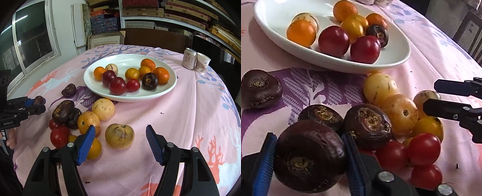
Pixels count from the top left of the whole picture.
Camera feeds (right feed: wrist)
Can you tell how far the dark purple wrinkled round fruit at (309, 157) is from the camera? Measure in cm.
The dark purple wrinkled round fruit at (309, 157) lies at roughly 9.4 centimeters from the camera.
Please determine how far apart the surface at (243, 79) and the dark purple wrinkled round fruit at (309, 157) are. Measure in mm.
The direct distance between the surface at (243, 79) and the dark purple wrinkled round fruit at (309, 157) works out to 120 millimeters.
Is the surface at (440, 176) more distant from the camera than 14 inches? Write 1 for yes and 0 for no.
0
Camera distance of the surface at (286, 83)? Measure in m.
Seen from the camera, the surface at (286, 83) lies at a depth of 0.208 meters.
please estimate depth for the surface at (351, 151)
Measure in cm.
The depth of the surface at (351, 151) is 10.2 centimeters.
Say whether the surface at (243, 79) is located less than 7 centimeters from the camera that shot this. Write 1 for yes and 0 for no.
0
